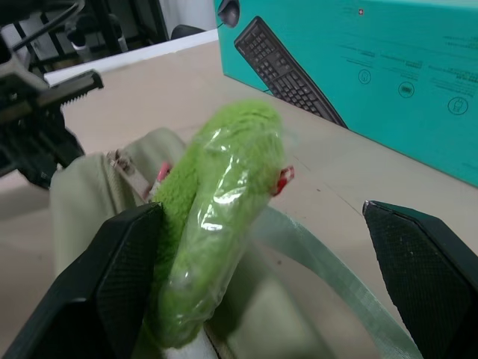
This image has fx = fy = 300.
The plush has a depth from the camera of 0.08 m.
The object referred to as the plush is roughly 0.07 m long.
